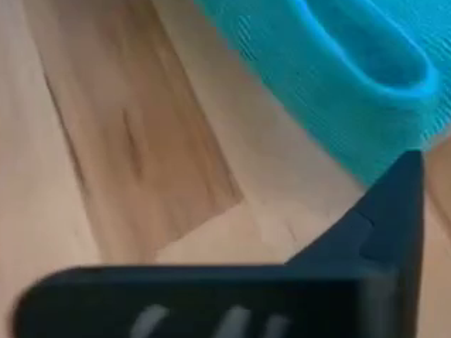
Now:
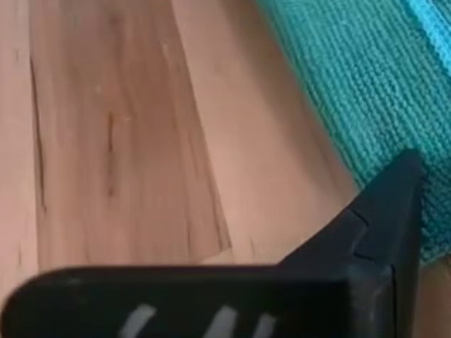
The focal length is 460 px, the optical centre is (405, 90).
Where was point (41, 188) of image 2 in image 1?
[80, 178]
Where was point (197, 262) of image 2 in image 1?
[218, 212]
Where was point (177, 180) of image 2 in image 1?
[190, 153]
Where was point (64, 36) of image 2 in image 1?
[69, 52]
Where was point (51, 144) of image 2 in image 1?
[80, 142]
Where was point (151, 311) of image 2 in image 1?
on the gripper
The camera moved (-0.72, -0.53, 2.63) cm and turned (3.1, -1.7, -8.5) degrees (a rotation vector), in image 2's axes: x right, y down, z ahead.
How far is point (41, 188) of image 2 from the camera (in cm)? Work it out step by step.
Same point in image 1: (80, 178)
Lens distortion: too large to triangulate
Estimated depth: about 11.4 cm
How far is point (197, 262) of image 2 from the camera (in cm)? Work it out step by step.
Same point in image 1: (218, 212)
Lens distortion: small
With the camera's turn undone = (218, 212) rotated by (-3.1, 1.7, 8.5) degrees = (213, 209)
Disparity in y = 209 - 262 = -53 px
Pixels from centre = 209 - 90 = 119 px
Depth = (focal length * move down - pixels from centre * move ahead) / disparity = (460 * (-0.53) - 119 * 2.63) / (-53) = (-243.8 - 312.97) / (-53) = -556.77 / (-53) = 10.5 cm
